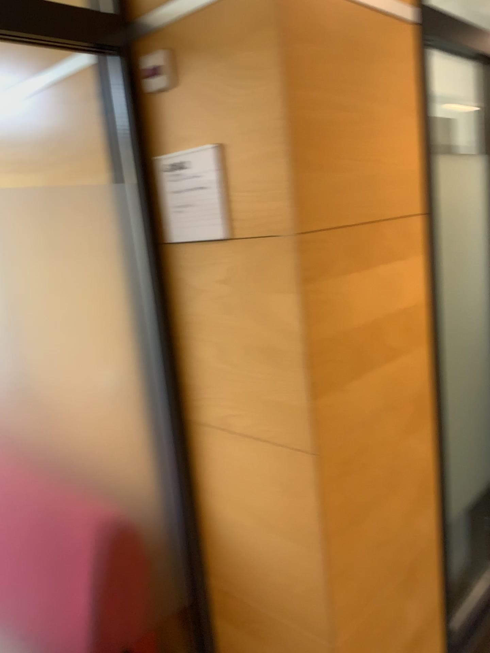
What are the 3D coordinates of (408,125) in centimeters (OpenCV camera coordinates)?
(45, -54, 151)

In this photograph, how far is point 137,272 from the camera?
4.81 feet

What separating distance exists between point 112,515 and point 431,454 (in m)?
0.96

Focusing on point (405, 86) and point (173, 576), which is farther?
point (173, 576)

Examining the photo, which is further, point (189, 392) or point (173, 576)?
point (173, 576)

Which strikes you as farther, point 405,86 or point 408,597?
point 408,597

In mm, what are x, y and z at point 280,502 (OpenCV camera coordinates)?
(91, 451, 1350)

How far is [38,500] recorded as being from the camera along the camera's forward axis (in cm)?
128

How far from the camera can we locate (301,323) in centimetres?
120

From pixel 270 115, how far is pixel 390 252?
21.4 inches

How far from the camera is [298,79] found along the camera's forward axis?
1141 mm

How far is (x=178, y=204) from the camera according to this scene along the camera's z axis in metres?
1.37

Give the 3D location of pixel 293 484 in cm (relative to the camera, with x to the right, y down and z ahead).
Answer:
(12, 40, 131)

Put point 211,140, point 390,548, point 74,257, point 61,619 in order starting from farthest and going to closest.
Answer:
point 390,548 → point 61,619 → point 74,257 → point 211,140

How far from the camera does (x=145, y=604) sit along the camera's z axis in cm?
155

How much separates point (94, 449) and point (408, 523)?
3.08 feet

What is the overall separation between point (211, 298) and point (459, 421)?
104 centimetres

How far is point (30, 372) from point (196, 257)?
48 cm

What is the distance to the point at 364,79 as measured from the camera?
4.37 ft

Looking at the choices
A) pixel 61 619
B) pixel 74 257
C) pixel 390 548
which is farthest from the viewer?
pixel 390 548

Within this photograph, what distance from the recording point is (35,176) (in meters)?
1.81

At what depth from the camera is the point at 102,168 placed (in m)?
1.54

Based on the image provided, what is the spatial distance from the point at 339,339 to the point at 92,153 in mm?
896
